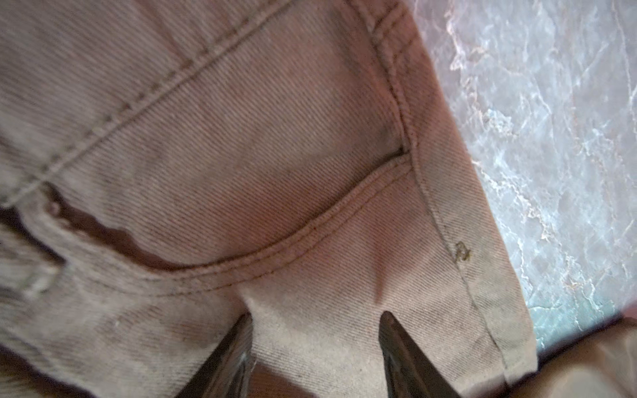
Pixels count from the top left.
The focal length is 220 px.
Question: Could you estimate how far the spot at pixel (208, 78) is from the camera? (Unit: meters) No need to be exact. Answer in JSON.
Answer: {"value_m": 0.07}

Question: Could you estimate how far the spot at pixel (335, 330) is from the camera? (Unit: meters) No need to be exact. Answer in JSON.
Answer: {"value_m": 0.11}

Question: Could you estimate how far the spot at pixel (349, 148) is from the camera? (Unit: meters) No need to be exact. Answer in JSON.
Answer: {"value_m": 0.09}

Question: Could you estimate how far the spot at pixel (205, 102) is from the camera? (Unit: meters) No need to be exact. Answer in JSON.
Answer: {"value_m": 0.07}

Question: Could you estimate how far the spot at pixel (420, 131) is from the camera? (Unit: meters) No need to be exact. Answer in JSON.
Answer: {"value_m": 0.10}

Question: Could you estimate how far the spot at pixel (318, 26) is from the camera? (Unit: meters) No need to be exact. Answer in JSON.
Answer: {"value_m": 0.08}

